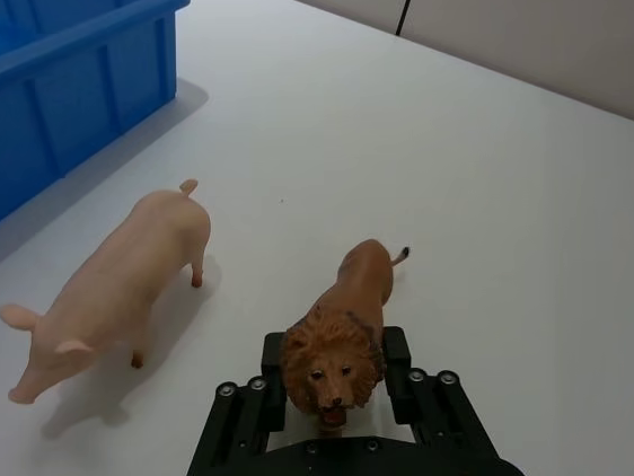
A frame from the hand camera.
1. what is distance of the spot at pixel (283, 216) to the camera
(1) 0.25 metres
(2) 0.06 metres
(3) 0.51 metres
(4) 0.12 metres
1
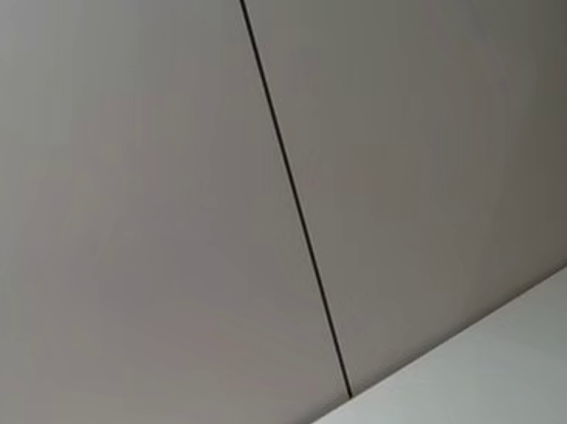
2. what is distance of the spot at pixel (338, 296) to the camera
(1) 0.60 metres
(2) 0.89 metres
1
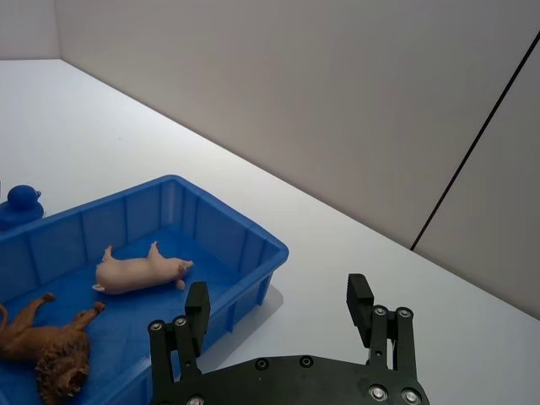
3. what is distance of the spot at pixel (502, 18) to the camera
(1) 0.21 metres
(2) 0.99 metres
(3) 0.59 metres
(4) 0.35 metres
4
